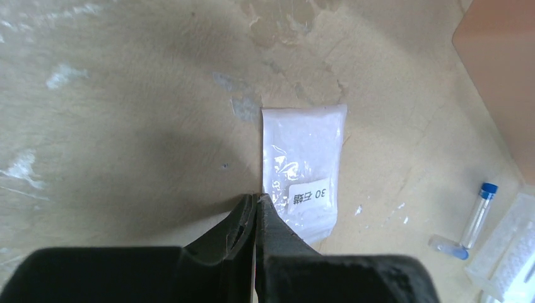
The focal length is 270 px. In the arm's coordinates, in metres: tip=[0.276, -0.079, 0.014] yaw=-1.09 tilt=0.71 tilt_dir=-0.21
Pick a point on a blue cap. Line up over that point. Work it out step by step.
Blue cap: pixel (489, 189)
Spot straight below the gripper: (252, 195)
Gap right in the image ~ 0.291 m
Gap up in the image ~ -0.057 m (measured parallel to the ground, though from here the point appears above the landing spot)
Image right, in the arm's axes = (cos(yaw), sin(yaw)) = (cos(-1.09), sin(-1.09)) = (0.462, -0.887)
Image up, in the arm's axes = (-sin(yaw), cos(yaw)) = (0.887, 0.462)
Move = gap right * image right + gap up * image up = 0.291 * (0.462, -0.887) + (-0.057) * (0.887, 0.462) = (0.084, -0.284) m
New position = tip + move = (0.276, -0.079) + (0.084, -0.284) = (0.360, -0.363) m
Length of the move = sqrt(0.084**2 + (-0.284)**2) = 0.296 m
Lined up before moving (within 0.02 m)? 0.296 >= 0.02, so no
